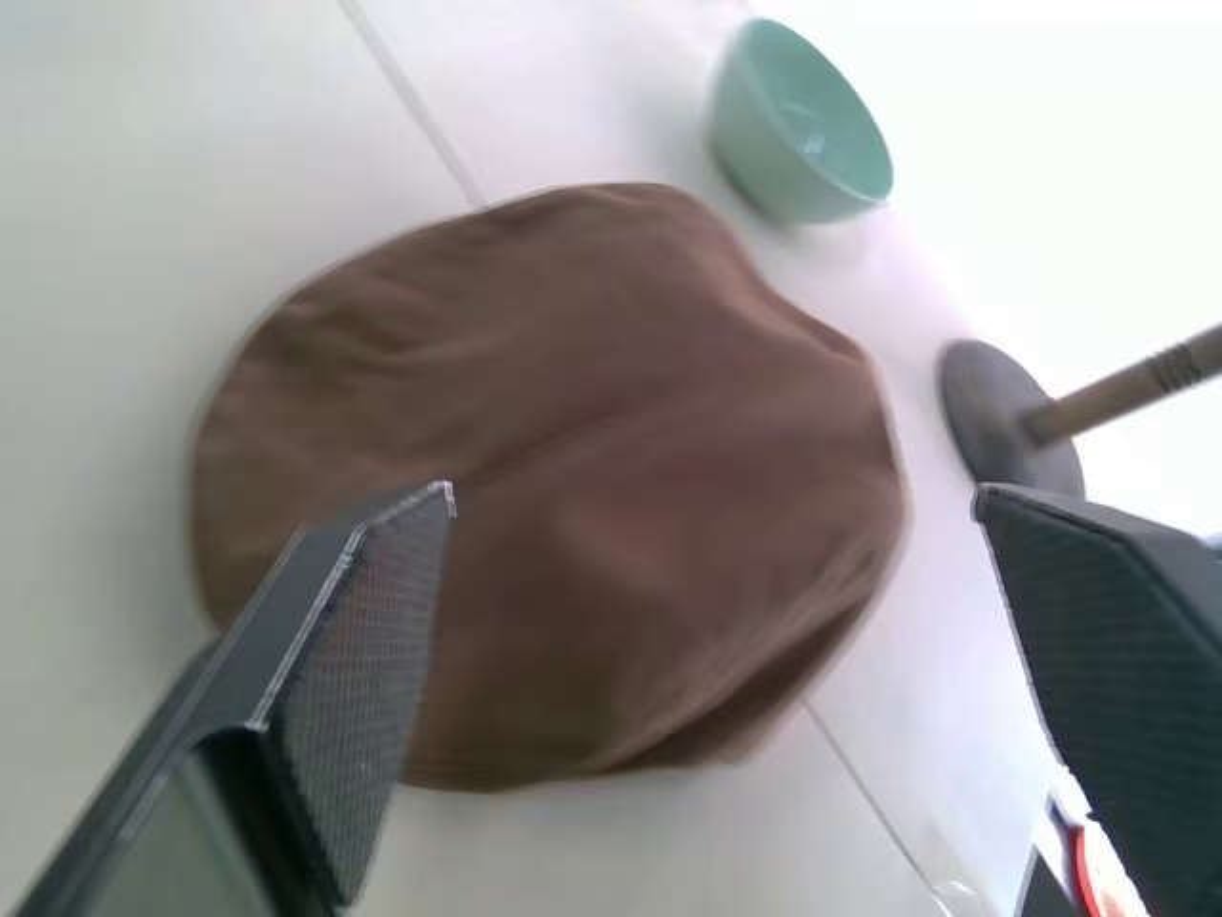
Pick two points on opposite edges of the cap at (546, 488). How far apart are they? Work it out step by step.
True size ~ 21.0 cm
Edges: (304, 287), (796, 696)
Size in pixels = sqrt((796 - 304)**2 + (696 - 287)**2) = 640 px
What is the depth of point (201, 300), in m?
0.240
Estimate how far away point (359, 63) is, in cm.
33.1
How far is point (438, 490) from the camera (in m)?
0.098
